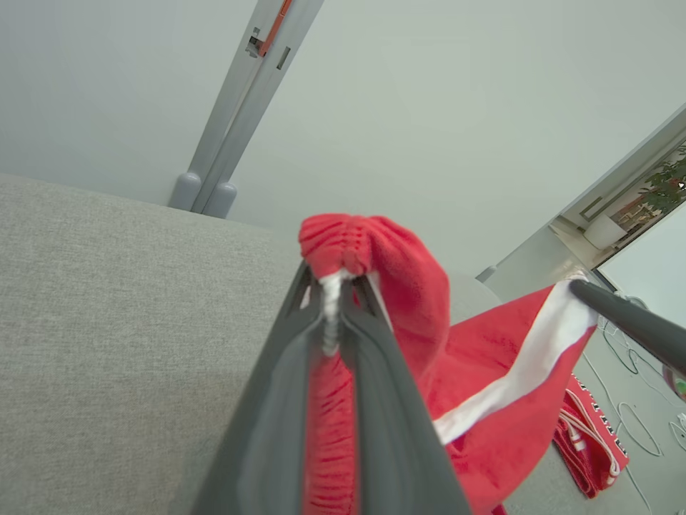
Operator: Camera-to-grey post at (234, 129) range? In centimetres, please.
Robot: 56.8 cm
Operator: What is the depth value of the spot at pixel (203, 21)? In centimetres, please.
Robot: 44.0 cm
Operator: Determine whether the spot at pixel (589, 249) or the spot at pixel (226, 332) is closer to the camera.
Robot: the spot at pixel (226, 332)
Operator: How far away does the spot at pixel (437, 483) sit from the point where this was shot? In centimetres, please.
Robot: 5.3 cm
Operator: In terms of distance to the camera, which is greater: the spot at pixel (28, 352) or the spot at pixel (514, 318)?
Robot: the spot at pixel (514, 318)
